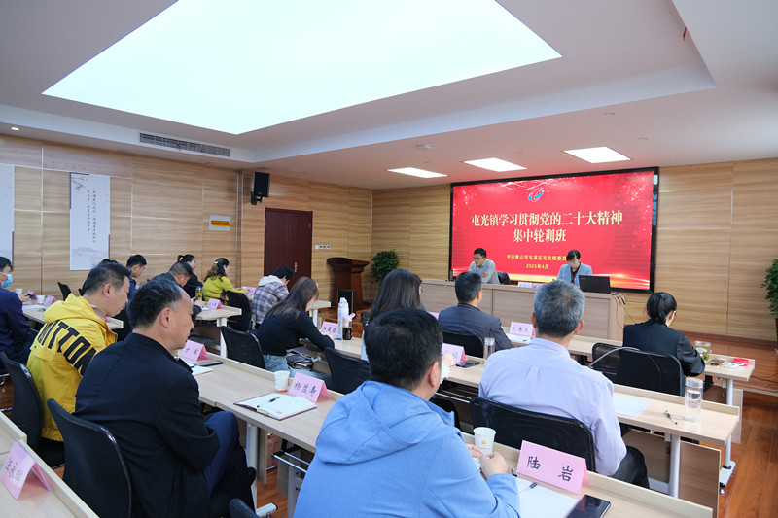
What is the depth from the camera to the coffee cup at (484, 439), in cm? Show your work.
Edge pixels: (485, 426), (485, 455)
True size across the view ≈ 10.0 cm
Apparent size = 455 − 426 = 29 px
Focal length ≈ 500 px
Distance = focal length × true size ÷ apparent size = 500 × 10.0 ÷ 29 = 172.4 cm
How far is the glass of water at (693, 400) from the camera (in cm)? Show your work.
Edge pixels: (694, 377), (692, 421)
True size across the view ≈ 19.0 cm
Apparent size = √((694 − 692)² + (421 − 377)²) = 44 px
Distance = focal length × true size ÷ apparent size = 500 × 19.0 ÷ 44 = 215.9 cm
